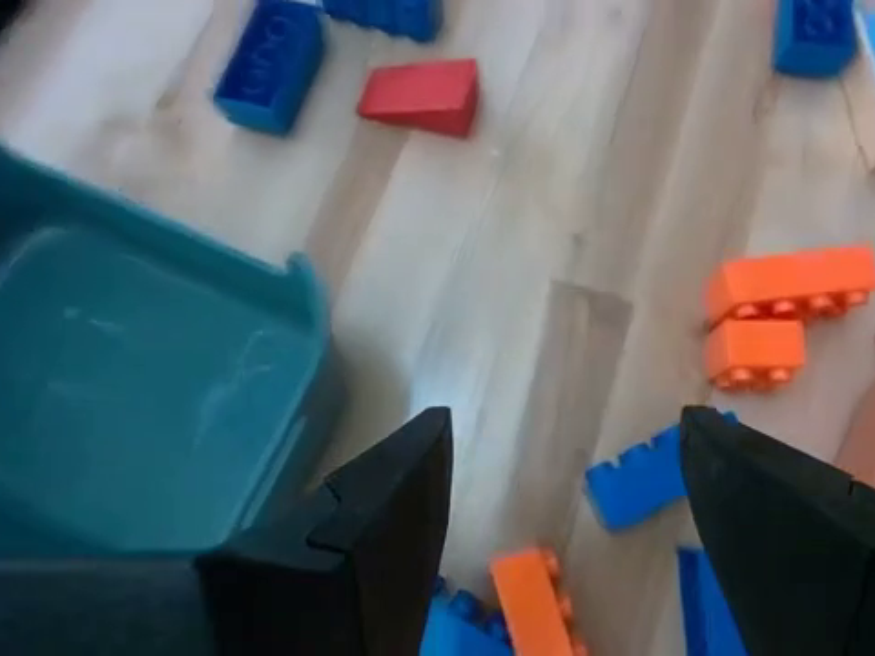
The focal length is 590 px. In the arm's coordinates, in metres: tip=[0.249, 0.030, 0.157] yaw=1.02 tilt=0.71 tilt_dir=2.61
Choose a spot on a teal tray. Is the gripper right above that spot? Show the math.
Teal tray: at (133, 394)
Spot straight below the gripper: (539, 505)
Error right in the image ≈ -0.180 m
Error up in the image ≈ 0.047 m
Image right, in the arm's axes = (cos(yaw), sin(yaw)) = (cos(1.02), sin(1.02)) = (0.523, 0.852)
Image up, in the arm's axes = (-sin(yaw), cos(yaw)) = (-0.852, 0.523)
Move = error right × image right + error up × image up = -0.180 × (0.523, 0.852) + 0.047 × (-0.852, 0.523) = (-0.134, -0.129) m
Goal = tip + move = (0.249, 0.030) + (-0.134, -0.129) = (0.115, -0.099) m
Length of the move = √((-0.134)² + (-0.129)²) = 0.186 m
Lined up (within 0.02 m)? 0.186 ≥ 0.02, so no
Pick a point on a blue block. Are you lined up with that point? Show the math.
Blue block: at (276, 61)
Spot straight below the gripper: (539, 505)
Error right in the image ≈ -0.126 m
Error up in the image ≈ 0.204 m
Image right, in the arm's axes = (cos(yaw), sin(yaw)) = (cos(1.02), sin(1.02)) = (0.523, 0.852)
Image up, in the arm's axes = (-sin(yaw), cos(yaw)) = (-0.852, 0.523)
Move = error right × image right + error up × image up = -0.126 × (0.523, 0.852) + 0.204 × (-0.852, 0.523) = (-0.240, -0.001) m
Goal = tip + move = (0.249, 0.030) + (-0.240, -0.001) = (0.009, 0.029) m
Length of the move = √((-0.240)² + (-0.001)²) = 0.240 m
Lined up (within 0.02 m)? 0.240 ≥ 0.02, so no
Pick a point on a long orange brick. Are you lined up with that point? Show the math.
Long orange brick: at (806, 283)
Spot straight below the gripper: (539, 505)
Error right in the image ≈ 0.112 m
Error up in the image ≈ 0.087 m
Image right, in the arm's axes = (cos(yaw), sin(yaw)) = (cos(1.02), sin(1.02)) = (0.523, 0.852)
Image up, in the arm's axes = (-sin(yaw), cos(yaw)) = (-0.852, 0.523)
Move = error right × image right + error up × image up = 0.112 × (0.523, 0.852) + 0.087 × (-0.852, 0.523) = (-0.016, 0.141) m
Goal = tip + move = (0.249, 0.030) + (-0.016, 0.141) = (0.233, 0.171) m
Length of the move = √((-0.016)² + 0.141²) = 0.142 m
Lined up (within 0.02 m)? 0.142 ≥ 0.02, so no
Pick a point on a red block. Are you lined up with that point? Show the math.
Red block: at (422, 97)
Spot straight below the gripper: (539, 505)
Error right in the image ≈ -0.055 m
Error up in the image ≈ 0.187 m
Image right, in the arm's axes = (cos(yaw), sin(yaw)) = (cos(1.02), sin(1.02)) = (0.523, 0.852)
Image up, in the arm's axes = (-sin(yaw), cos(yaw)) = (-0.852, 0.523)
Move = error right × image right + error up × image up = -0.055 × (0.523, 0.852) + 0.187 × (-0.852, 0.523) = (-0.188, 0.051) m
Goal = tip + move = (0.249, 0.030) + (-0.188, 0.051) = (0.061, 0.081) m
Length of the move = √((-0.188)² + 0.051²) = 0.195 m
Lined up (within 0.02 m)? 0.195 ≥ 0.02, so no
